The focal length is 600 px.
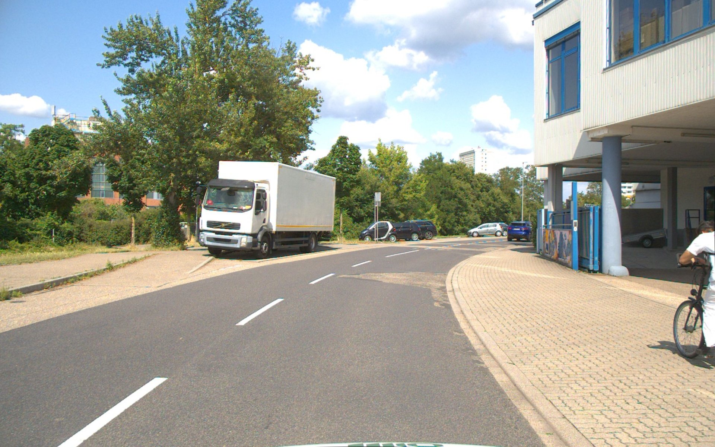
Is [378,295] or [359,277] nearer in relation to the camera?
[378,295]

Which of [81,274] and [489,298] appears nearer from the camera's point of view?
[489,298]

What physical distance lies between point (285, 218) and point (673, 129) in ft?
46.1

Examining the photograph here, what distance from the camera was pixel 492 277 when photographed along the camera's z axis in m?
17.8

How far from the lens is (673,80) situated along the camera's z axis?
603 inches

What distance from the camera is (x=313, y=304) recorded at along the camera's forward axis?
11296mm

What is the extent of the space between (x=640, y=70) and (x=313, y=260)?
1327 cm

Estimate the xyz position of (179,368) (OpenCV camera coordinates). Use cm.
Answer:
(-189, 145, 616)

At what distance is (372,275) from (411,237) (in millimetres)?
30240

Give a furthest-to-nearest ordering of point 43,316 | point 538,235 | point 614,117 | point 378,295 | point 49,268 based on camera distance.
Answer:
1. point 538,235
2. point 614,117
3. point 49,268
4. point 378,295
5. point 43,316

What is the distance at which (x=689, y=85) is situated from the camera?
14775 millimetres

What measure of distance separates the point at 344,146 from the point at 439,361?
114ft

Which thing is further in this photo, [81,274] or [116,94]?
[116,94]

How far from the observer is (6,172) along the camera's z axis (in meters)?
40.0

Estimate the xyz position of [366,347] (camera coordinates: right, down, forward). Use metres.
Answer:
(0.04, 1.51, 7.48)

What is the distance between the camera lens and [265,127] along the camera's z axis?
3096 cm

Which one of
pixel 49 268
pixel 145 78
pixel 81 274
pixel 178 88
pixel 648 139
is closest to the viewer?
pixel 81 274

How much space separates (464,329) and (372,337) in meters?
1.77

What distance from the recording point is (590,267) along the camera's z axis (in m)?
18.6

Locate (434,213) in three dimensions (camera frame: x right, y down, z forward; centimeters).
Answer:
(834, -75, 7018)

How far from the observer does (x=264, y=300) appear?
11.7 meters

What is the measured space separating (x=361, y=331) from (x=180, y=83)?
1755cm

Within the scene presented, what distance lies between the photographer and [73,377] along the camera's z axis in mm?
5650
